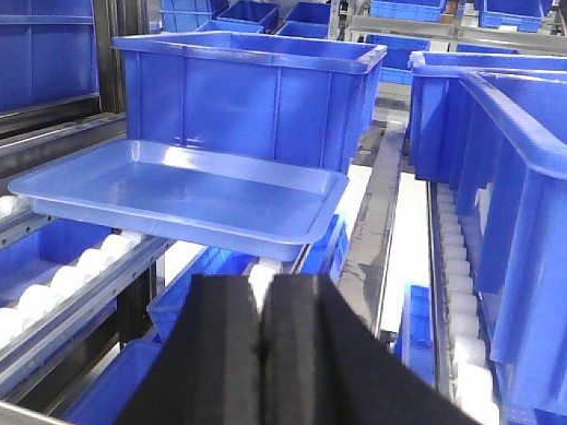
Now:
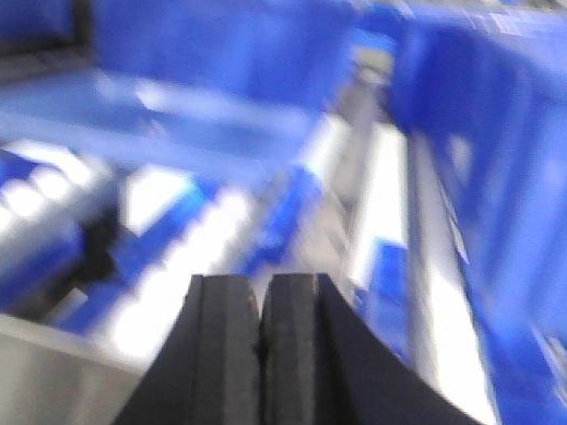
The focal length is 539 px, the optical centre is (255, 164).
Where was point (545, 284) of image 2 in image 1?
[562, 356]
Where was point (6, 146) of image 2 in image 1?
[46, 219]
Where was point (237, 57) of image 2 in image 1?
[260, 118]
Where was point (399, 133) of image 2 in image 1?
[422, 182]
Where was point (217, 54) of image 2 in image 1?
[241, 115]
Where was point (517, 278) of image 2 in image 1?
[534, 349]
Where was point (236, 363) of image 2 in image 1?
on the gripper
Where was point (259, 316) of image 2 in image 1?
on the gripper
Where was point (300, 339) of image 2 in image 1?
on the gripper
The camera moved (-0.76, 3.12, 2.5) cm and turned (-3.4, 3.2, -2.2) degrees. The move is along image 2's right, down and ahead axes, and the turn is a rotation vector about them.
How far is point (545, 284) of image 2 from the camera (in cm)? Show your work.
Same point in image 1: (562, 356)
Lens distortion: small
With the camera's turn undone = (562, 356) rotated by (3.4, -3.2, 2.2) degrees = (511, 326)
Parallax in y = 326 − 284 = 42 px
Pixels from centre = 326 − 164 = 162 px
Depth = (focal length × move down − pixels from centre × move ahead) / parallax = (539 × 3.12 − 162 × 2.5) / 42 = (1681.68 − 405) / 42 = 1276.68 / 42 = 30.4 cm
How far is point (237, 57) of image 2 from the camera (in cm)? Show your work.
Same point in image 1: (260, 118)
Lens distortion: small
With the camera's turn undone = (260, 118) rotated by (3.4, -3.2, 2.2) degrees = (232, 85)
Parallax in y = 85 − 57 = 28 px
Pixels from centre = 85 − 164 = -79 px
Depth = (focal length × move down − pixels from centre × move ahead) / parallax = (539 × 3.12 − (-79) × 2.5) / 28 = (1681.68 − (-197.5)) / 28 = 1879.18 / 28 = 67.1 cm
